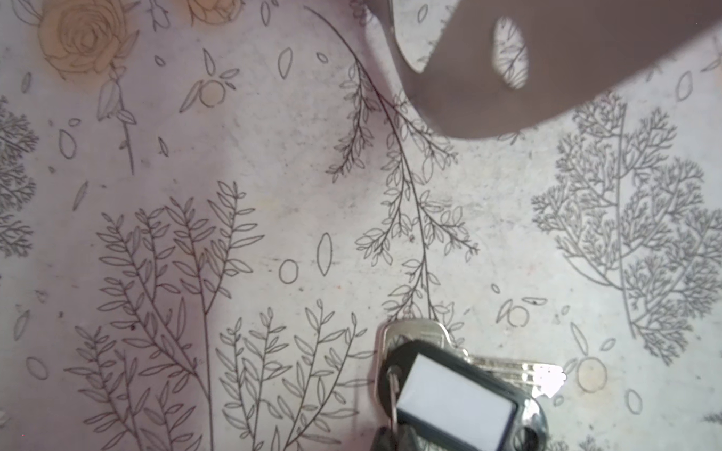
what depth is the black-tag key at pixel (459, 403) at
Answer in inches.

3.7 inches

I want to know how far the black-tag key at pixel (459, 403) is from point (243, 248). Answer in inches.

2.9 inches

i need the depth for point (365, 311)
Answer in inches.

4.0 inches

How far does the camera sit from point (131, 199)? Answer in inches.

4.4 inches

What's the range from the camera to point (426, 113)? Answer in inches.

4.3 inches

